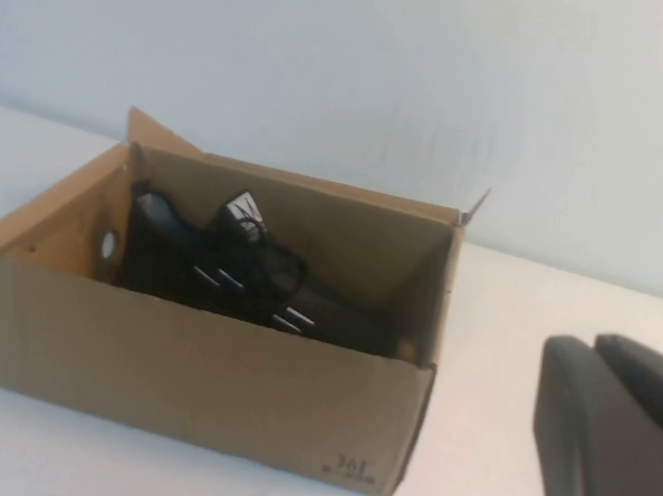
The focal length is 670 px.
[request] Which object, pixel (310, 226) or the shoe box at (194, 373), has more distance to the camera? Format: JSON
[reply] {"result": "pixel (310, 226)"}
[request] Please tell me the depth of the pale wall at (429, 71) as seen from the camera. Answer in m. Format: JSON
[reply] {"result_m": 0.72}
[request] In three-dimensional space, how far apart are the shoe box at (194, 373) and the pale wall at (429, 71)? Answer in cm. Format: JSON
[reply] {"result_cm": 43}
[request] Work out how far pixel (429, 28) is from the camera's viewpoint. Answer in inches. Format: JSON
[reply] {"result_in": 27}
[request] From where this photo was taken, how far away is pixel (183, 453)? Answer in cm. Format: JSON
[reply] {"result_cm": 47}
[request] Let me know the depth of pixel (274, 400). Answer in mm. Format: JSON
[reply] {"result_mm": 435}
